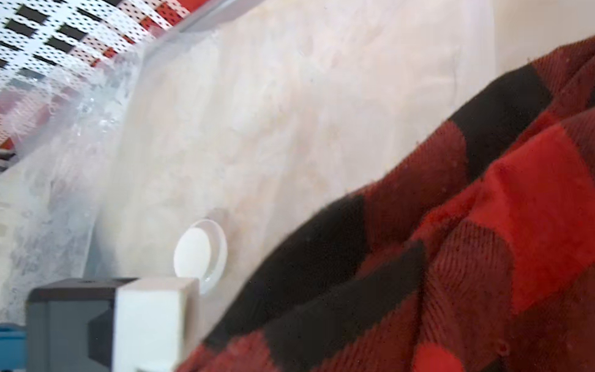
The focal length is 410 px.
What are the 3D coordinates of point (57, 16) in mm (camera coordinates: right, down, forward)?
(-227, -151, 516)

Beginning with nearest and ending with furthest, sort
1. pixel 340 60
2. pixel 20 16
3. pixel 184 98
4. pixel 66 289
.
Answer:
pixel 66 289
pixel 340 60
pixel 184 98
pixel 20 16

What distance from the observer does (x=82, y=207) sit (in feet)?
1.789

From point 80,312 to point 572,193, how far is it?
154 mm

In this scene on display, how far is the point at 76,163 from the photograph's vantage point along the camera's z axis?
58.2cm

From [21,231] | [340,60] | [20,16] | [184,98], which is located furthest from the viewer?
[21,231]

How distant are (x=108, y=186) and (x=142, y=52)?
14.1 centimetres

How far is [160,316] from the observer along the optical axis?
15.5 centimetres

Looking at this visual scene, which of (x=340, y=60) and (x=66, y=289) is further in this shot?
(x=340, y=60)

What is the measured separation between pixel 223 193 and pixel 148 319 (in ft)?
0.683

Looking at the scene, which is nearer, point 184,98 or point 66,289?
point 66,289

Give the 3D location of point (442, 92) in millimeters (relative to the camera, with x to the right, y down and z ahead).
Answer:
(84, -50, 232)

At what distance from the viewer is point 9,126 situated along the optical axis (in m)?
0.708

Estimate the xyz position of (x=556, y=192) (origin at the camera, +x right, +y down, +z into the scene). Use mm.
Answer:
(53, 1, 75)

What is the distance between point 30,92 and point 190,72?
29.8cm

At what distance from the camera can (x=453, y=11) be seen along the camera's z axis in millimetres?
241

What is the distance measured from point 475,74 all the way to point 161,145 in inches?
12.57

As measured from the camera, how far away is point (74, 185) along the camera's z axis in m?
0.573

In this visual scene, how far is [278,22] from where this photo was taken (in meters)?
0.363

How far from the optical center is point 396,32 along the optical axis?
269 millimetres

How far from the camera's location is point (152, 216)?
16.98 inches

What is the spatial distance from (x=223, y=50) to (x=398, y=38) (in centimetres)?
19.1
